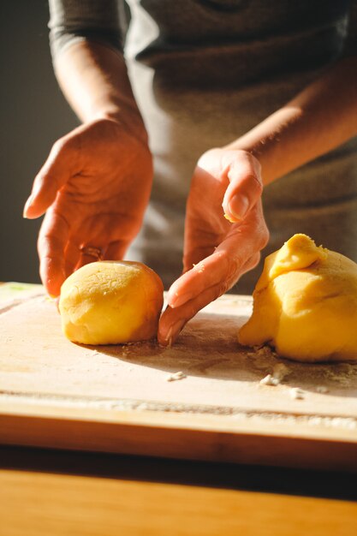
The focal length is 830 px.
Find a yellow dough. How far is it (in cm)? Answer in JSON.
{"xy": [111, 303], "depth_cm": 67.1}
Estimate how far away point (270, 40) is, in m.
0.892
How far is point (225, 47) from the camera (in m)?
0.908
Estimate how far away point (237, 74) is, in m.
0.914
